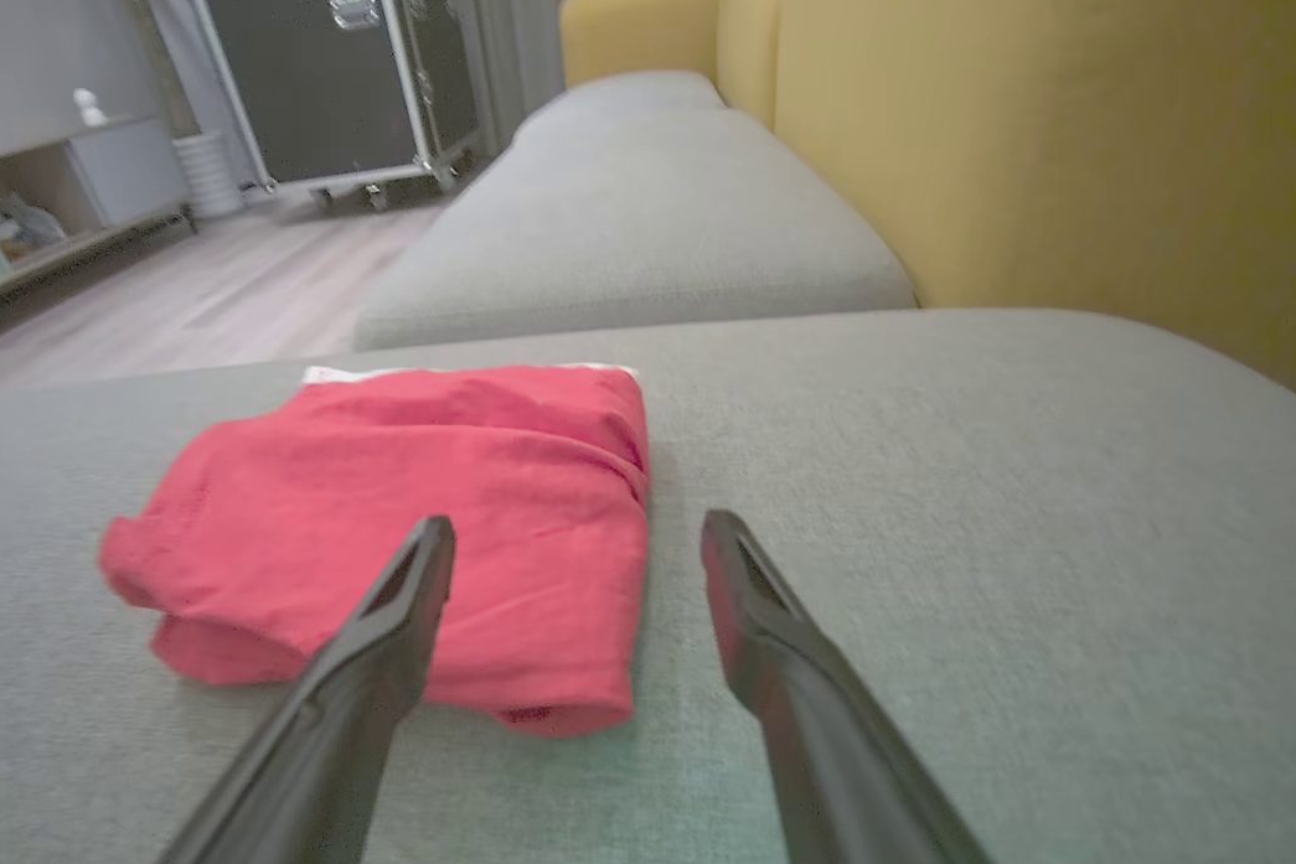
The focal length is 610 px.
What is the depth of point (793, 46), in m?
1.13
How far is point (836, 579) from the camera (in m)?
0.20
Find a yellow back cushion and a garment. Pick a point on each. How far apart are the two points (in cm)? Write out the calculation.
Yellow back cushion: pixel (1084, 141), depth ≈ 40.6 cm
Garment: pixel (500, 449), depth ≈ 19.5 cm
Difference in the image plane ≈ 44.1 cm
Depth difference = 40.6 − 19.5 = 21.1 cm
Total distance = √(difference in the image plane² + depth difference²) = √(44.1² + 21.1²) = 48.9 cm
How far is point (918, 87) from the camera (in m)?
0.57
